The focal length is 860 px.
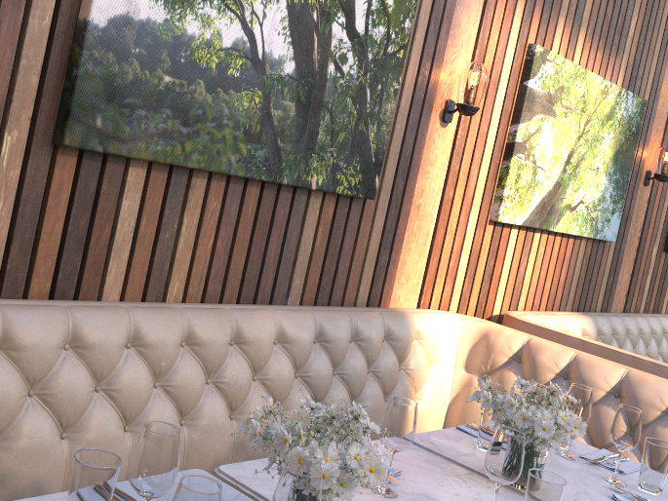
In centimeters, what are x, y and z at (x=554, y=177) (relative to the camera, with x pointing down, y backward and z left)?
(-43, -518, -130)

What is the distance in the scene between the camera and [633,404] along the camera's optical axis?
3.84m

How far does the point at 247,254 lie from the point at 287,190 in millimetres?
315

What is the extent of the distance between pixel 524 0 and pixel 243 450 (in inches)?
112

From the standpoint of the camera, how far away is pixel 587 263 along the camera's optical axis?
5.94 metres

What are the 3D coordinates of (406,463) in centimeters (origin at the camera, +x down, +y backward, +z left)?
(61, -256, -20)

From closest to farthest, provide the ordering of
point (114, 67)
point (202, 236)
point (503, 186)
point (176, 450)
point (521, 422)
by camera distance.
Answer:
point (176, 450)
point (521, 422)
point (114, 67)
point (202, 236)
point (503, 186)

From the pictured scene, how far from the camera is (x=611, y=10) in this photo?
541cm

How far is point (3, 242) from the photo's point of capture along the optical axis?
8.61 ft

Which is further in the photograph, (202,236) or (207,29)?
(202,236)

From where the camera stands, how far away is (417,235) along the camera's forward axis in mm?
4362

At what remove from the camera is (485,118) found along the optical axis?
180 inches

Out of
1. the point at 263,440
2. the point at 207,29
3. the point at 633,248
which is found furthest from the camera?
the point at 633,248

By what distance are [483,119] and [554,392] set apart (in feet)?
7.12

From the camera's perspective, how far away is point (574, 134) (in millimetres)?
5263

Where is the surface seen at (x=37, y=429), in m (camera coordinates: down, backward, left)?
(0.52, -2.53, 0.87)

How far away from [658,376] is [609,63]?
7.90 ft

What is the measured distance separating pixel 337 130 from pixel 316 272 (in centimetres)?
64

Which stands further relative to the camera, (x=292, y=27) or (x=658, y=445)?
(x=292, y=27)

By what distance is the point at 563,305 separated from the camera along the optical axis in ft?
19.0

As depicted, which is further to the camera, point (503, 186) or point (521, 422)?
point (503, 186)

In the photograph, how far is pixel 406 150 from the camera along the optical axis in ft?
13.5

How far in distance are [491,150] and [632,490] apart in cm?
229
